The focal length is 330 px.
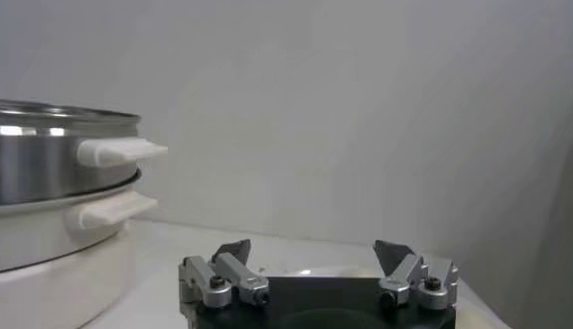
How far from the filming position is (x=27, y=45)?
2.189 feet

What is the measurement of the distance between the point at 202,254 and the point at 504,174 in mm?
587

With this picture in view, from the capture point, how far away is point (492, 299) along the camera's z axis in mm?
660

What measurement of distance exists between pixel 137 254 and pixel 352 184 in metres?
0.401

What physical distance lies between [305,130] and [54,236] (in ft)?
1.462

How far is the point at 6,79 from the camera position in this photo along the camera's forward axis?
26.72 inches

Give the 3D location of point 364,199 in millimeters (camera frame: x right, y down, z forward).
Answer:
(157, 71, 652)

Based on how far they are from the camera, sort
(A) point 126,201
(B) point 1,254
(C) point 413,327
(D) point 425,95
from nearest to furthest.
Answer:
(C) point 413,327
(B) point 1,254
(A) point 126,201
(D) point 425,95

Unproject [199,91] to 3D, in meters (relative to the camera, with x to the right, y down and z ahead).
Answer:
(-0.170, -0.142, 0.652)

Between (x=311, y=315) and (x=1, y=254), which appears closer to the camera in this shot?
(x=311, y=315)

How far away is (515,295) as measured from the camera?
0.655 metres

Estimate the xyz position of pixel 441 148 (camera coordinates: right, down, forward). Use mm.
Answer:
(300, -31, 626)

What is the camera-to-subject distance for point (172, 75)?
65.3 cm

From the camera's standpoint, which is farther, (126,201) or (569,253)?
(569,253)

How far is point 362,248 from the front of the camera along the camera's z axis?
0.666 m

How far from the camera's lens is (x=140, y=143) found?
0.350 meters

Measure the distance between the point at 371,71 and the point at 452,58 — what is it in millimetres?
150

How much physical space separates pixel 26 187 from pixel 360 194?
52.6cm

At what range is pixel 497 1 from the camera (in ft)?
1.905

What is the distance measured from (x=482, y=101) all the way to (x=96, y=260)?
0.658 meters

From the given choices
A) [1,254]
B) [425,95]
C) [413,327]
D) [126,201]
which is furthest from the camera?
[425,95]

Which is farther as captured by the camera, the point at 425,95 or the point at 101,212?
the point at 425,95

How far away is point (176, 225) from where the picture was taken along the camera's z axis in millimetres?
681
